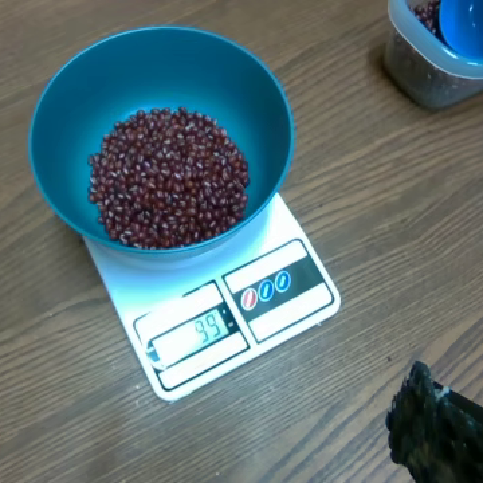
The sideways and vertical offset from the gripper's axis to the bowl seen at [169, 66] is 2 centimeters to the left and 5 centimeters up.
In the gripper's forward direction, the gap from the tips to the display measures 19 centimeters.
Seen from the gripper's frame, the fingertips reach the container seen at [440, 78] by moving 20 centimeters to the right, 4 centimeters up and 31 centimeters forward.
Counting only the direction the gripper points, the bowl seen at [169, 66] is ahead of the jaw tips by 28 centimeters.
